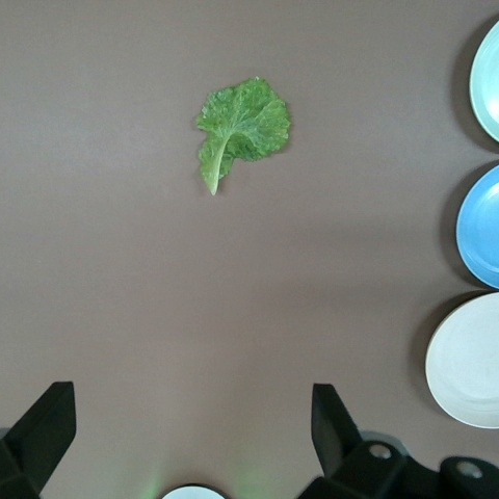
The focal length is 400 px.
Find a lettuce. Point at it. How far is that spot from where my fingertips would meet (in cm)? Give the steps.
Where the fingertips would meet: at (193, 406), depth ~ 16.4 cm
Lettuce: at (243, 119), depth ~ 57.3 cm
Ahead = object depth - fingertip depth = 57.3 - 16.4 = 40.9 cm
Right of the fingertips ~ 4.6 cm
Down from the fingertips ~ -25.4 cm
Distance = sqrt(ahead**2 + right**2 + down**2) = sqrt(40.9**2 + 4.6**2 + (-25.4)**2) = 48.4 cm
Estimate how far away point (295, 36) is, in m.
0.561
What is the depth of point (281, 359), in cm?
65.4
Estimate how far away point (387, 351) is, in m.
0.645
